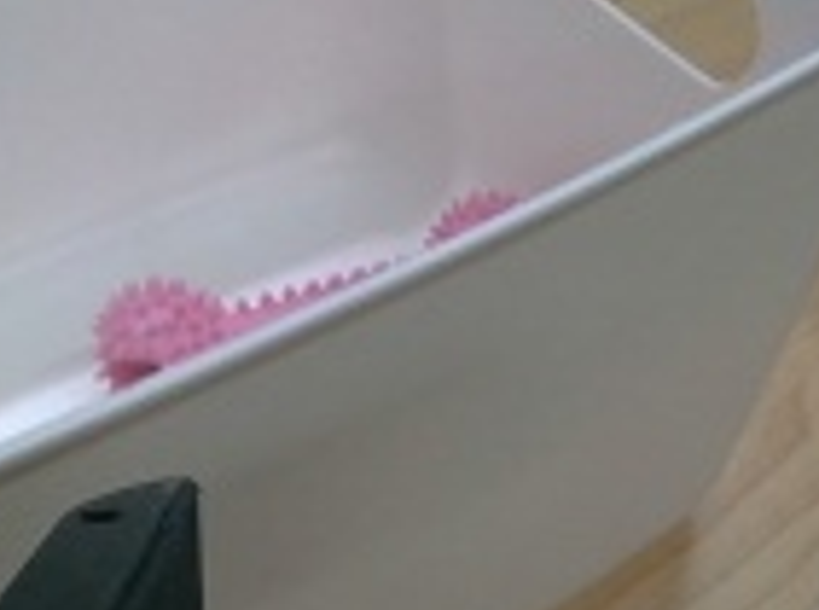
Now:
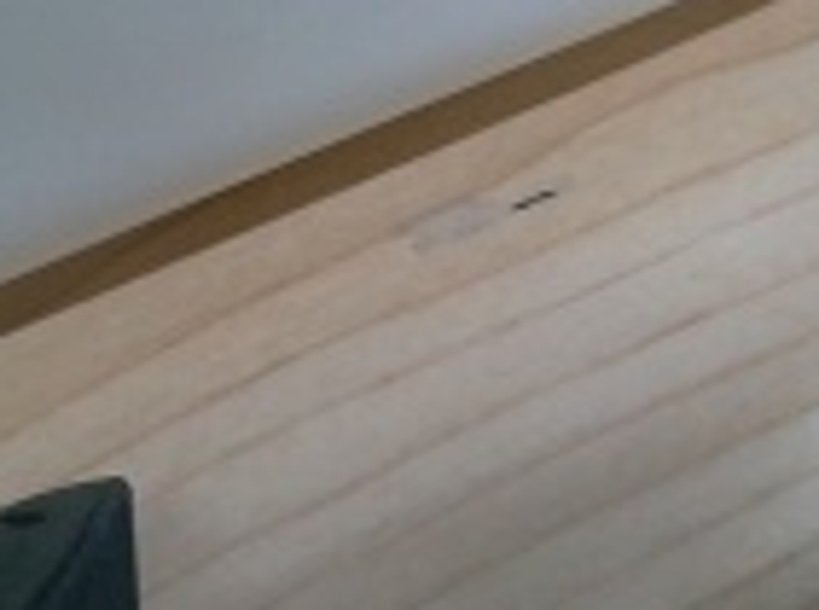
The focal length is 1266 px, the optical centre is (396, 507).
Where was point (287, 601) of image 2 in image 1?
out of view
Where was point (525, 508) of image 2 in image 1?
out of view
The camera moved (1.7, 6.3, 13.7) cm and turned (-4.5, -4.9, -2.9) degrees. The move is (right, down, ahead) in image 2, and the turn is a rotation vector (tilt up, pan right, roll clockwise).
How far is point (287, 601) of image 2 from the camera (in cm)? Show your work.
Match in image 1: out of view, so can't triangulate
Depth ≈ 11.3 cm
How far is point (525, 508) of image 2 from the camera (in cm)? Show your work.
Match in image 1: out of view, so can't triangulate
Depth ≈ 11.7 cm
